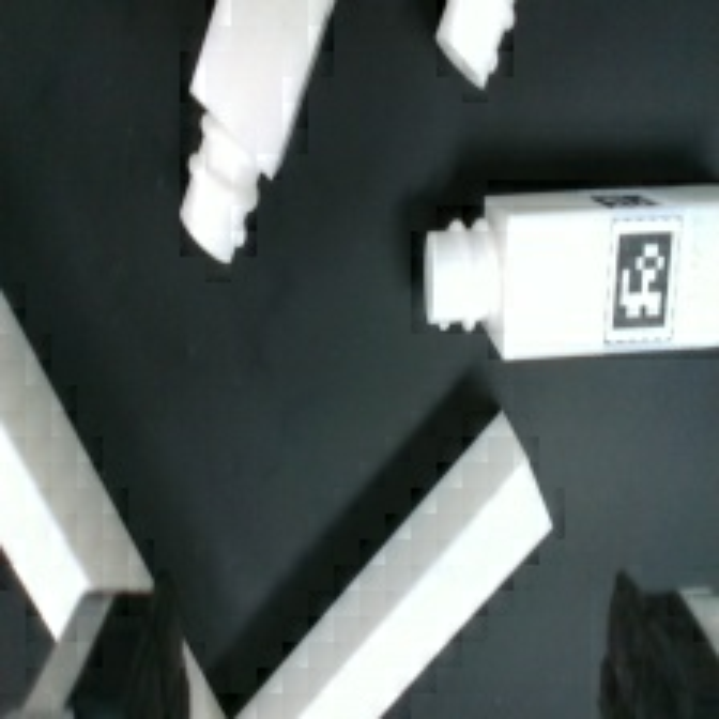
Prompt: Quick one: the tagged leg at x=595, y=268 or the spot at pixel x=75, y=428, which is farther out from the camera?
Response: The spot at pixel x=75, y=428.

Prompt: Determine whether the spot at pixel x=431, y=460 is located at a distance greater than 0.1 metres from the camera.
Response: Yes.

Prompt: How far back from the lens is the spot at pixel x=361, y=232?
Response: 0.21 metres.

Prompt: Give an estimate of the distance between the tagged leg at x=595, y=268 and the spot at pixel x=33, y=608.
Response: 0.25 metres.

Prompt: From the spot at pixel x=669, y=56, how far is the spot at pixel x=373, y=441?
Response: 0.15 metres.

Prompt: How far into the scene is the spot at pixel x=669, y=56, counting from the camera?
Response: 0.20 metres.

